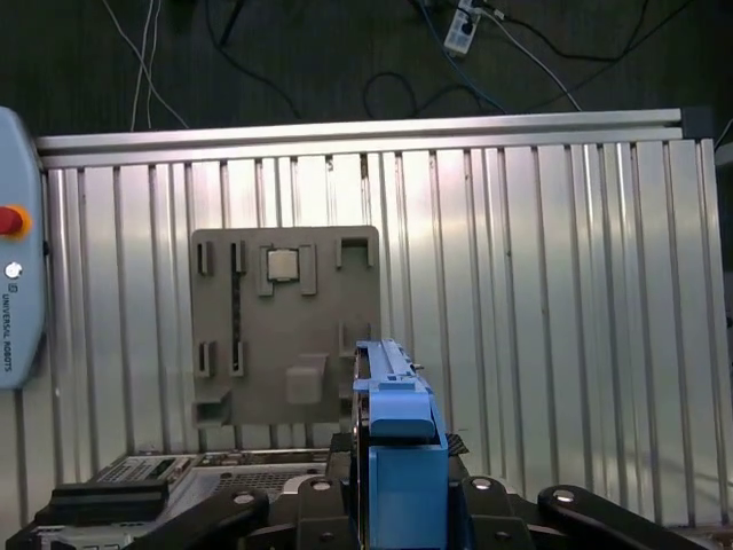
Query: Any idea how far the small square silver chip located at (283, 264) is from the flat grey fixture plate located at (286, 322)?
A) 32 millimeters
B) 16 millimeters
C) 65 millimeters
D) 132 millimeters
Result: C
Query: Give me the range from the camera to the flat grey fixture plate located at (286, 322).
A) 863 millimeters
B) 503 millimeters
C) 1480 millimeters
Result: B
Query: closer one? the spot at (712, 503) / the spot at (157, 55)
A) the spot at (157, 55)
B) the spot at (712, 503)
Result: B
